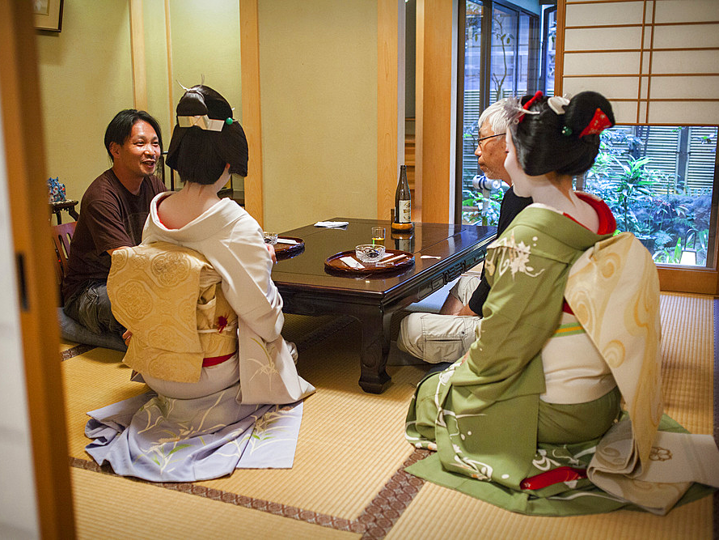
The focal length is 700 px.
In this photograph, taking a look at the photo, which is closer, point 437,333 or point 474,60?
point 437,333

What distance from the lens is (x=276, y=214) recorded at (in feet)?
19.0

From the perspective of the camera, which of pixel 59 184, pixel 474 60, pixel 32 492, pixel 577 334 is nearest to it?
pixel 32 492

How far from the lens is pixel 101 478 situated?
228 centimetres

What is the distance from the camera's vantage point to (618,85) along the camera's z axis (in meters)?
4.60

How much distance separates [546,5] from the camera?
17.8 feet

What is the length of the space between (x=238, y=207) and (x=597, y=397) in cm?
138

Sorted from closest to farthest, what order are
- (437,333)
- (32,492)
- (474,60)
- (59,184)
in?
(32,492) → (437,333) → (59,184) → (474,60)

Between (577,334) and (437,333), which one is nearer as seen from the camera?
(577,334)

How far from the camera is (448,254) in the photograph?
3500 millimetres

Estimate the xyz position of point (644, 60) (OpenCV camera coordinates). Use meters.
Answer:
(1.80, -1.33, 4.51)

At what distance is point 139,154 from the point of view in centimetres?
357

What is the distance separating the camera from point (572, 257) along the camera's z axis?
2116mm

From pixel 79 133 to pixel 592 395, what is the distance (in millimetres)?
4602

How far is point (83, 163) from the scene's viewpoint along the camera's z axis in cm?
549

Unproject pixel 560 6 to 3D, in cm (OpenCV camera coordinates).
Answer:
(132, -173, 466)

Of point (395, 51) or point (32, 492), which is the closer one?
point (32, 492)

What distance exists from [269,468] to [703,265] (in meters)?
3.54

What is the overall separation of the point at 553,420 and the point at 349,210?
350cm

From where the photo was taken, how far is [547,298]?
2104 millimetres

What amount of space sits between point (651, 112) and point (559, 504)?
3.25 metres

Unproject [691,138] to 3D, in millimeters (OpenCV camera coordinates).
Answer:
(2150, -850, 4621)

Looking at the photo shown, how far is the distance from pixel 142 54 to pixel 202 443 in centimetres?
435
